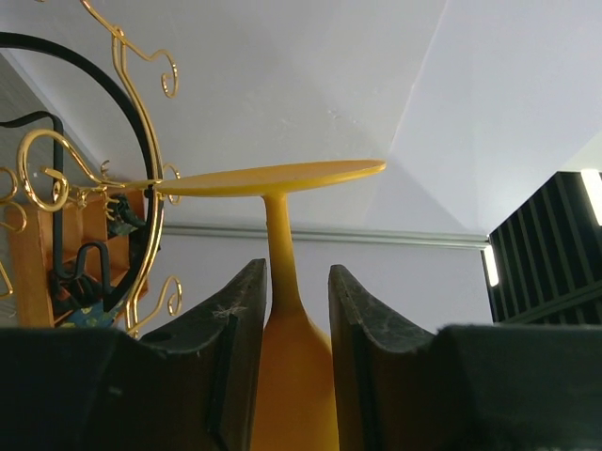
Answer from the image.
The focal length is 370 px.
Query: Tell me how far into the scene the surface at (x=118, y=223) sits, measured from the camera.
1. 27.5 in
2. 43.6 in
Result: 1
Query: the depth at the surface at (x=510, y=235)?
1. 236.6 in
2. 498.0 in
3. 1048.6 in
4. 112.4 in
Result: 4
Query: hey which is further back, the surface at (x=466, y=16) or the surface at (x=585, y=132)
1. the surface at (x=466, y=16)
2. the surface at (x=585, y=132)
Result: 2
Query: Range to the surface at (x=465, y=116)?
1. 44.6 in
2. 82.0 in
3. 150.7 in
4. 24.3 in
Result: 4
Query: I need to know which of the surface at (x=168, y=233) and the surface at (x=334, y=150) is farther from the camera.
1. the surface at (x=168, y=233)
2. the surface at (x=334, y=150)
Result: 1
